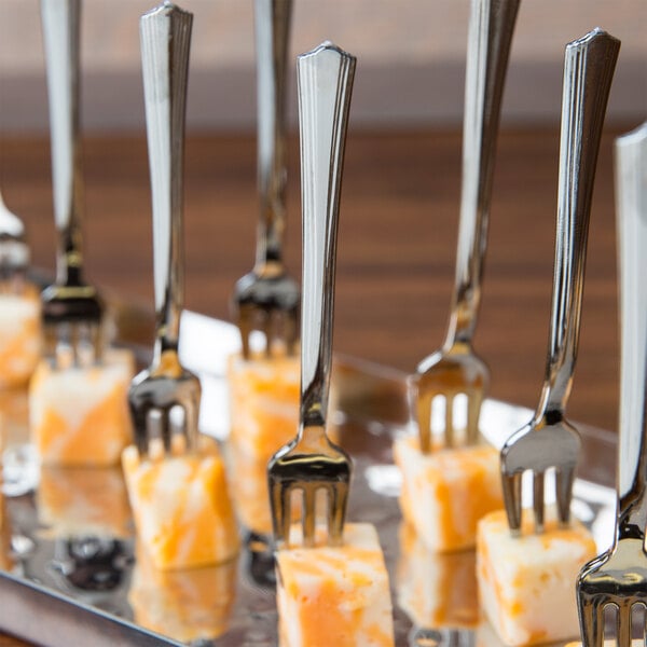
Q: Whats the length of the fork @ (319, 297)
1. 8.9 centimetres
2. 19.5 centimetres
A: 1
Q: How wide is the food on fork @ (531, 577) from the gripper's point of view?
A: 1.9 centimetres
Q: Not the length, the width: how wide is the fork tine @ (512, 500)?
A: 0.3 centimetres
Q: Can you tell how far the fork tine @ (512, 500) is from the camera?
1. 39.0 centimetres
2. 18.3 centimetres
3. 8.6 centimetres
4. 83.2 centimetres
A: 1
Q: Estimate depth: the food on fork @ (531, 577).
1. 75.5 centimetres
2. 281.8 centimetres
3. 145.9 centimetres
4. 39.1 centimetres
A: 4
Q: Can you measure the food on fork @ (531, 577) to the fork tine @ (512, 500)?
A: 1.5 centimetres
